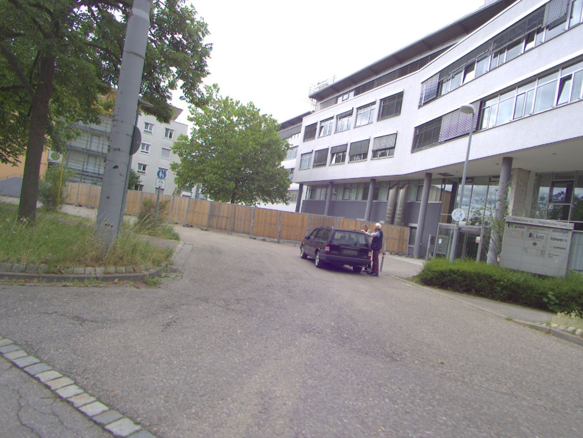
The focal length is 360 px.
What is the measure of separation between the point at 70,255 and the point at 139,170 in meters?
47.3

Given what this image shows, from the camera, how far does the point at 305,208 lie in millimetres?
47316

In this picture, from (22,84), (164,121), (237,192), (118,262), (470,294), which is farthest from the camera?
(237,192)

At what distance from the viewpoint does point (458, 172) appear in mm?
24889

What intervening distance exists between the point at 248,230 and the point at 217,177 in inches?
420

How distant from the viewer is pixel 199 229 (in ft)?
92.8

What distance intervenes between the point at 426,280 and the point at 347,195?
28.6m

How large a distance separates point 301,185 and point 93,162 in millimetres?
28548

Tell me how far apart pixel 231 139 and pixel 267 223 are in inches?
578

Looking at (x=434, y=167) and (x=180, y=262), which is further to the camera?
(x=434, y=167)

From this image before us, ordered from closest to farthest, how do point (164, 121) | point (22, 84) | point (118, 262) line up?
point (118, 262)
point (22, 84)
point (164, 121)

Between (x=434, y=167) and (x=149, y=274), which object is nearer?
(x=149, y=274)

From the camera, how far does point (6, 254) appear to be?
666 centimetres

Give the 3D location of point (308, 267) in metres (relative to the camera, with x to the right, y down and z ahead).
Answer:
(0.61, 1.64, 12.66)

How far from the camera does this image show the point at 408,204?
99.9 ft

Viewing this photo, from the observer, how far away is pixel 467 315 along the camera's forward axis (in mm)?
7347

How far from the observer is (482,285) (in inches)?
413

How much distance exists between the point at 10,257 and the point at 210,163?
2994 cm

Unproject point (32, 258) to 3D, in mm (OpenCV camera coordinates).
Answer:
(-4582, 672, 6663)

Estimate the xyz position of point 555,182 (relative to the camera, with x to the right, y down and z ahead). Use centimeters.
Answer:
(1547, -206, 2017)

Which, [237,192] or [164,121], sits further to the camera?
[237,192]

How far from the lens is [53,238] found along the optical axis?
7.95 m

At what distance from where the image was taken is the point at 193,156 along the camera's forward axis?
3803cm
